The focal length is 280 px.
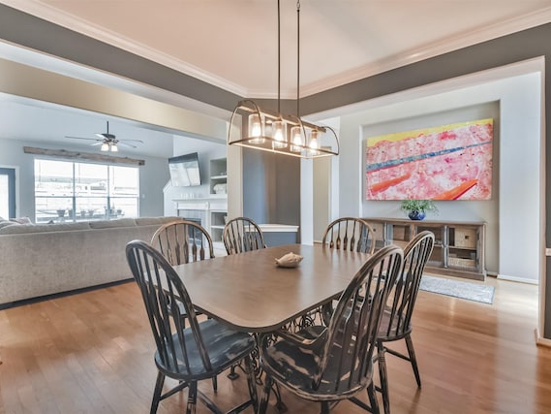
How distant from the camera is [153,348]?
2.18 m

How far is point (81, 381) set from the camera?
1776 mm

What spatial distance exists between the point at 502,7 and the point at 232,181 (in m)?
3.15

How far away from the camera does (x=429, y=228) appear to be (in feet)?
14.4

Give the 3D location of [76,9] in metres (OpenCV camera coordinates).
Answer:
(-1.54, -1.53, 2.16)

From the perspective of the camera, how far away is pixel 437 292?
11.3ft

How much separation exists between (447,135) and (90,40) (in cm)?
468

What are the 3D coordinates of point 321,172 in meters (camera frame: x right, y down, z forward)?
(1.19, -0.89, 7.22)

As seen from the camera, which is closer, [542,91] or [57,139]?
[542,91]

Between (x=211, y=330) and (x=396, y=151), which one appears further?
(x=396, y=151)

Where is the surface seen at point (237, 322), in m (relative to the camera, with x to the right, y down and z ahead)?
(-0.14, 0.42, 1.02)

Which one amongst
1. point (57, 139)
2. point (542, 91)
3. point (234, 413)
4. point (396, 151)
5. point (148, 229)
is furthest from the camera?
point (57, 139)

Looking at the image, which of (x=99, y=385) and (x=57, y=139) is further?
(x=57, y=139)

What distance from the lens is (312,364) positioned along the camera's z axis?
1.24 meters

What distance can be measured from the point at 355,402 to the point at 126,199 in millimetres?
9489

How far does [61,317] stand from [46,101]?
2.59m

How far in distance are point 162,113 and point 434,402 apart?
4911 millimetres

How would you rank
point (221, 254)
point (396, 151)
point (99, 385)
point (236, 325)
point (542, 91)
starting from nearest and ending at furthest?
point (236, 325), point (99, 385), point (542, 91), point (396, 151), point (221, 254)

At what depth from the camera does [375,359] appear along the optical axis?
144 cm

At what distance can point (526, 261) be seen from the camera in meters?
3.78

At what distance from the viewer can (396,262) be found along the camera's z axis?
114 cm

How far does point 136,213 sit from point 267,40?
8416 millimetres

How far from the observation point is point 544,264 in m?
2.29
